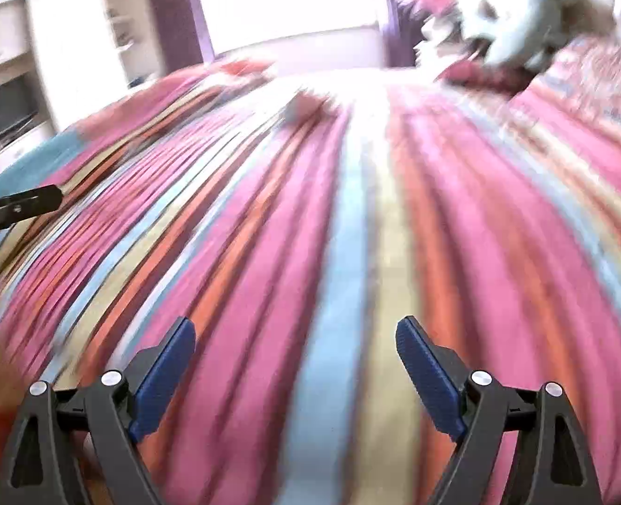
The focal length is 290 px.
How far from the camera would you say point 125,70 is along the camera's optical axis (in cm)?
226.1

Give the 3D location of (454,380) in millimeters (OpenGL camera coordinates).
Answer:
(44, -39, -73)

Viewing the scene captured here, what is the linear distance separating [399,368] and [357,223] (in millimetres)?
134

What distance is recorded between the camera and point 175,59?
228.1 centimetres

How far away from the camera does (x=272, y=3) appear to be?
2.000 m

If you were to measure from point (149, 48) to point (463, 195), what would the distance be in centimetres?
344.4

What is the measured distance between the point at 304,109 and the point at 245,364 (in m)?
0.520

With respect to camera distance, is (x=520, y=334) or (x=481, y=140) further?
(x=481, y=140)

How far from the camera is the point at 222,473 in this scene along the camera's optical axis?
4.55 inches

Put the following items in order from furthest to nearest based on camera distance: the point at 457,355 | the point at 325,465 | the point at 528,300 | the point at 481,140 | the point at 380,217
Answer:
the point at 481,140
the point at 380,217
the point at 528,300
the point at 325,465
the point at 457,355

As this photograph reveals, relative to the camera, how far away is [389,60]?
2.128 m

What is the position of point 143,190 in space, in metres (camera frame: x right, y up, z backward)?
(-0.269, 0.099, -0.399)

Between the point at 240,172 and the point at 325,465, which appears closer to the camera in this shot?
the point at 325,465

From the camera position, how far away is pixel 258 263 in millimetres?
227

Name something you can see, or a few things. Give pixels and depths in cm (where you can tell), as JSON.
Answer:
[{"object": "dark screen", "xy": [2, 115]}, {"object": "striped bedspread", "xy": [340, 262], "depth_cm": 21.5}]

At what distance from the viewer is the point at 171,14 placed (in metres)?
1.942

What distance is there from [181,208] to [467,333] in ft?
1.056

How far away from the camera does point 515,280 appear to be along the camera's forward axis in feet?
0.561
